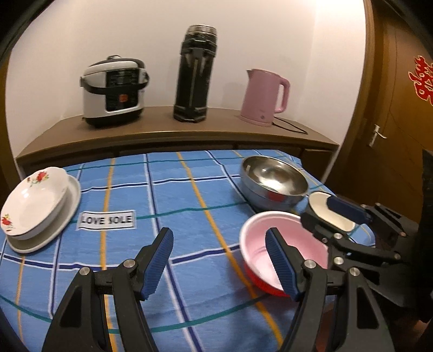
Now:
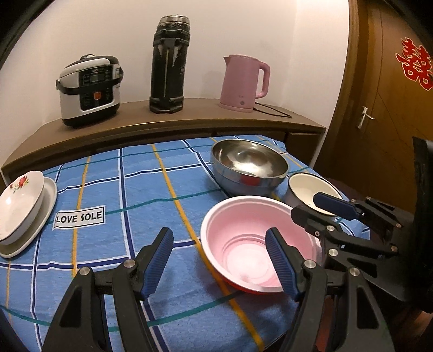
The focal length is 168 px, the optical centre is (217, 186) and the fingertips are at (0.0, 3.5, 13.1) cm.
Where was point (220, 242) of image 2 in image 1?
[250, 251]
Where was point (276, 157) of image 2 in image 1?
[298, 176]
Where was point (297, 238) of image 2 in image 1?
[316, 251]
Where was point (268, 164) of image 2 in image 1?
[290, 181]
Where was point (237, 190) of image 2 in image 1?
[262, 205]
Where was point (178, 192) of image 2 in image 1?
[207, 202]
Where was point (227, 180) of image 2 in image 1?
[254, 194]
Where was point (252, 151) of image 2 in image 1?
[277, 169]
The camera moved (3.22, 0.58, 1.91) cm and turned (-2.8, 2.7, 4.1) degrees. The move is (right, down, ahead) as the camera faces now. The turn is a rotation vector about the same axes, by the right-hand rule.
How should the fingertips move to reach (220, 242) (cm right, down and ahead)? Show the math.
Match in image 1: (250, 251)
Lens distortion: too large to triangulate
Depth by eye ≈ 16.9 cm
Right of the camera ≈ 0.2 cm
Down from the camera ≈ 5.9 cm
From the fingertips = (right, down, depth) - fingertips = (0.2, 5.9, 16.9) - (0.0, 3.5, 13.1) = (0.2, 2.4, 3.8) cm
Between the fingers? no
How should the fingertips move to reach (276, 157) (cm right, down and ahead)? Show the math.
Match in image 1: (298, 176)
Lens distortion: too large to triangulate
Depth by eye ≈ 28.2 cm
Right of the camera ≈ 10.5 cm
Down from the camera ≈ -5.2 cm
From the fingertips = (right, down, depth) - fingertips = (10.5, -5.2, 28.2) - (0.0, 3.5, 13.1) = (10.5, -8.7, 15.1) cm
Between the fingers? no
